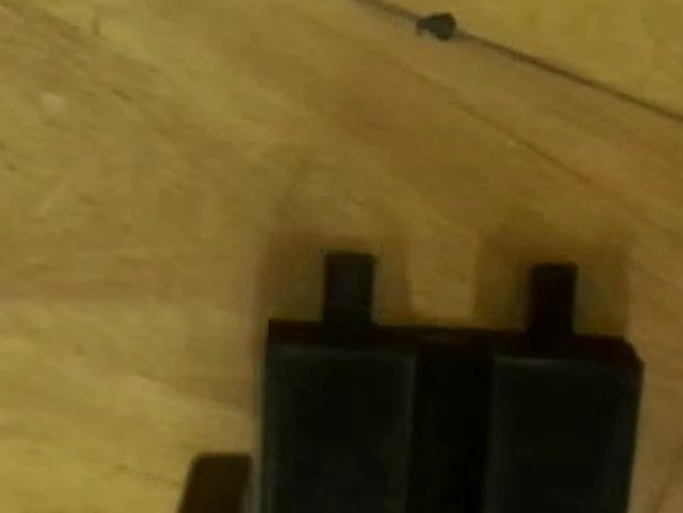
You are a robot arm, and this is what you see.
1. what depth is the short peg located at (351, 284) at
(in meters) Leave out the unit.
0.22
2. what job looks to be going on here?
hard to tell, maybe picking something up
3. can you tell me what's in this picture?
a blurry, dim view of a dark blocky thing with two short prongs over a light wood-look surface, with a small dark bit lying near a thin line at the top.
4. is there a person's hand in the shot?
no, there's no hand in view.
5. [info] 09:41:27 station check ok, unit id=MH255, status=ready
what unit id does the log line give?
the unit id is MH255.
